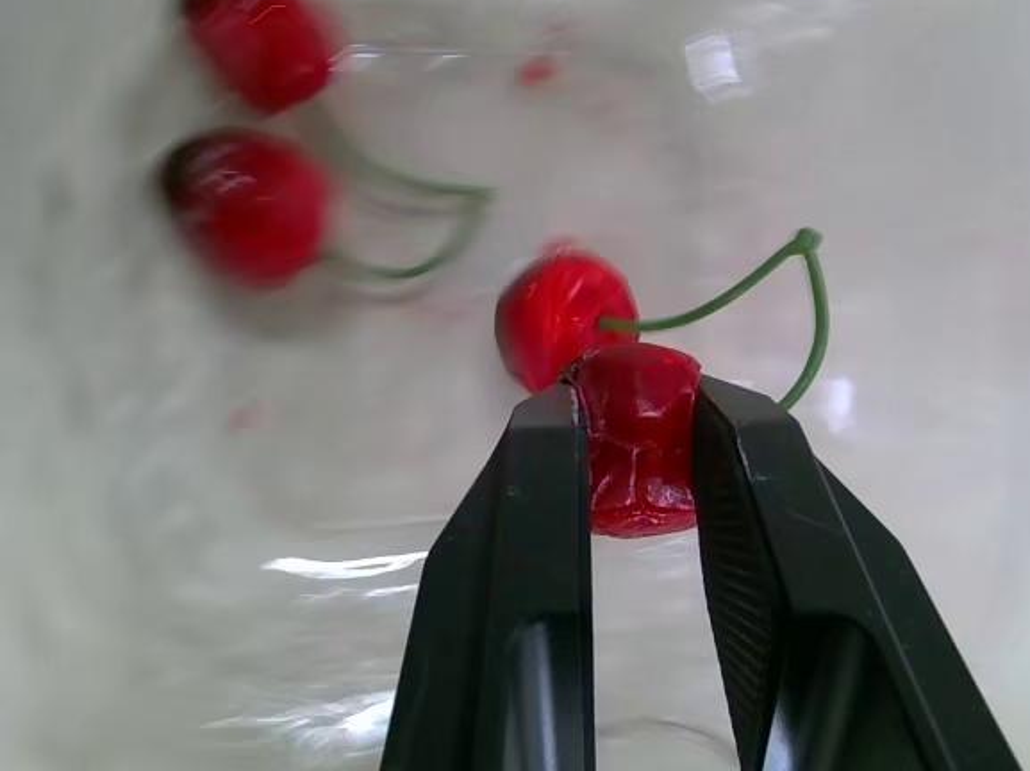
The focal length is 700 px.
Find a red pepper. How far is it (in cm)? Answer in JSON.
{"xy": [636, 388], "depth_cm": 9.3}
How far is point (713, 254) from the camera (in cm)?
16.5
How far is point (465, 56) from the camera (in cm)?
14.9
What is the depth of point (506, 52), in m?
0.151
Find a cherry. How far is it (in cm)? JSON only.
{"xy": [247, 195], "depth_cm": 12.3}
